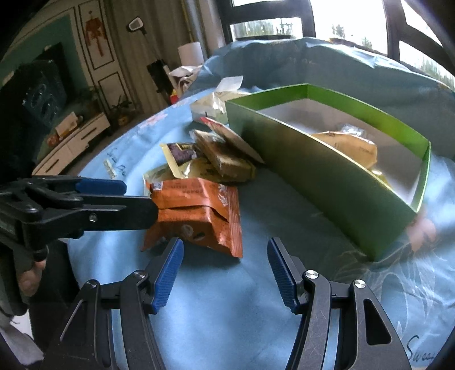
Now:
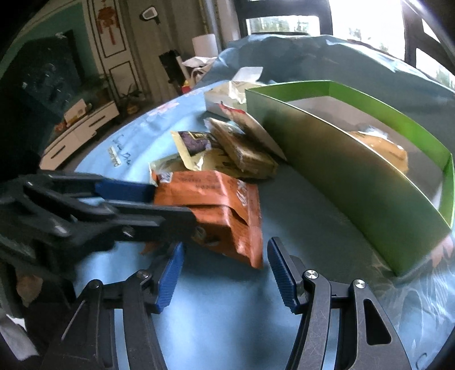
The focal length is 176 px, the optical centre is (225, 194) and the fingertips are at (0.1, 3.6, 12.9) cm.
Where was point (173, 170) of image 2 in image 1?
[164, 179]
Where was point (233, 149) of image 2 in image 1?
[213, 157]
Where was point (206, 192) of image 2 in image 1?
[191, 196]
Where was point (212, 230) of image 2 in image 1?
[197, 227]
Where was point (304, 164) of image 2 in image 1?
[281, 167]
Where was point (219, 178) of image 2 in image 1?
[201, 183]
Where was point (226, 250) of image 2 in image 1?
[210, 242]
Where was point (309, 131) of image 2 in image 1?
[283, 138]
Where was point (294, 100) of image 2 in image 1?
[272, 106]
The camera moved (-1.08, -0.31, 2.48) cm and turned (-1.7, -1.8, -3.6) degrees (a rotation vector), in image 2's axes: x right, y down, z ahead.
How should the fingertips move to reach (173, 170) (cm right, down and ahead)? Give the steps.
Match in image 1: (164, 179)
Lens distortion: small
Corrected for the turn = (164, 179) rotated by (1.7, 1.8, 3.6) degrees = (171, 170)
Parallax in x = 171 − 173 = -2 px, too small to triangulate
Depth ≈ 18.2 cm
Right of the camera ≈ -5.6 cm
Down from the camera ≈ -2.6 cm
Offset = (right, down, depth) − fingertips = (-5.6, -2.6, 18.2) − (0.1, 3.6, 12.9) = (-5.7, -6.2, 5.3) cm
Is that point where the fingertips would close? no
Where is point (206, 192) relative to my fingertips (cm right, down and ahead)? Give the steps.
Match in image 1: (191, 196)
Lens distortion: small
Corrected for the turn = (191, 196) rotated by (1.7, 1.8, 3.6) degrees = (197, 189)
Parallax in x = 197 − 206 = -9 px, too small to triangulate
Depth ≈ 12.3 cm
Right of the camera = (x − centre x) × depth / focal length = (206 − 225) × 12.3 / 176 = -1.3 cm
Down from the camera = (y − centre y) × depth / focal length = (192 − 194) × 12.3 / 176 = -0.1 cm
Offset = (right, down, depth) − fingertips = (-1.3, -0.1, 12.3) − (0.1, 3.6, 12.9) = (-1.4, -3.7, -0.6) cm
Is that point where the fingertips would close? no
